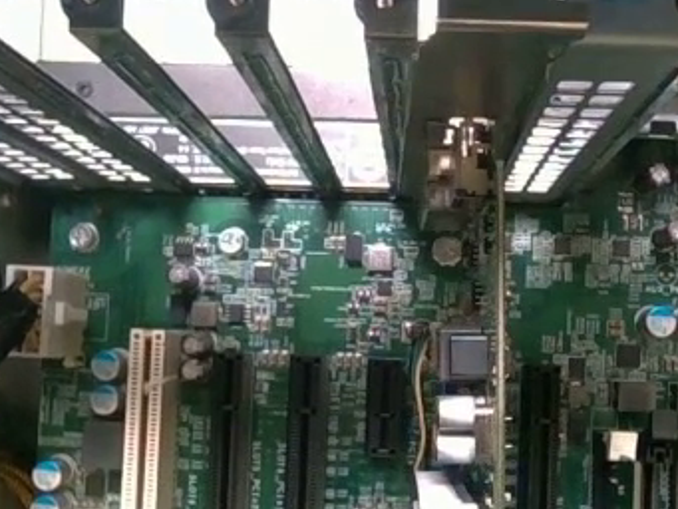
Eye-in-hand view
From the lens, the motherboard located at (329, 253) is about 0.22 m away.
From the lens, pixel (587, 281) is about 0.21 m away.
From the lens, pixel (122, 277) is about 0.22 m away.
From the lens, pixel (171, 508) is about 0.21 m away.
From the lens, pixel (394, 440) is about 0.20 m away.
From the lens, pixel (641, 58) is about 0.11 m away.
